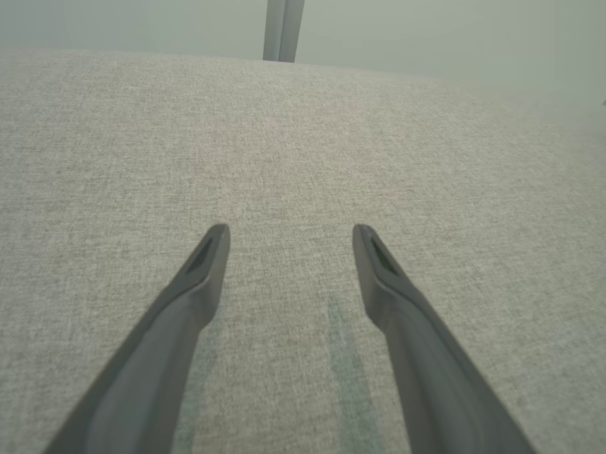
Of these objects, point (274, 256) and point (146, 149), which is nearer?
point (274, 256)

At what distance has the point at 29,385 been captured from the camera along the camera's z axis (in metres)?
0.086

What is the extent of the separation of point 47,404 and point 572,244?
25.3cm

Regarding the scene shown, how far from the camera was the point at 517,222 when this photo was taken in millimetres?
182

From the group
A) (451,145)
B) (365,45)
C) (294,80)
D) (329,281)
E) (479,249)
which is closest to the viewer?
(329,281)

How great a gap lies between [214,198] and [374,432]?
0.115 metres

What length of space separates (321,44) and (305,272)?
61.5 centimetres

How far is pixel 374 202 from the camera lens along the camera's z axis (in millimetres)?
169

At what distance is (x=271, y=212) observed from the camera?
0.150m

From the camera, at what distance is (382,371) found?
11.3 centimetres

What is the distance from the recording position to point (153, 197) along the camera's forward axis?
142 millimetres

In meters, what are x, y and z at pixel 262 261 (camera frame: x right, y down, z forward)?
(-0.017, 0.015, 0.131)

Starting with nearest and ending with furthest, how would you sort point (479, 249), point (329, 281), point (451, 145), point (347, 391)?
point (347, 391) < point (329, 281) < point (479, 249) < point (451, 145)

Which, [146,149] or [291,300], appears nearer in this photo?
[291,300]

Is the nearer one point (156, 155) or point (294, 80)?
point (156, 155)

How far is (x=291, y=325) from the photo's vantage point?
0.116 metres

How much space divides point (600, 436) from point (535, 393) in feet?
0.092

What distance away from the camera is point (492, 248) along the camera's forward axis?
0.537ft

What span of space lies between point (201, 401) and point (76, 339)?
0.156 feet

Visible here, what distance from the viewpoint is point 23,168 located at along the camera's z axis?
5.41 inches

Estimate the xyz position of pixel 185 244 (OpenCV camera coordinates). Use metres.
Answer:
(-0.050, 0.008, 0.129)

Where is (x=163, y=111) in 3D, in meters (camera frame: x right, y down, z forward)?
(-0.091, -0.076, 0.192)
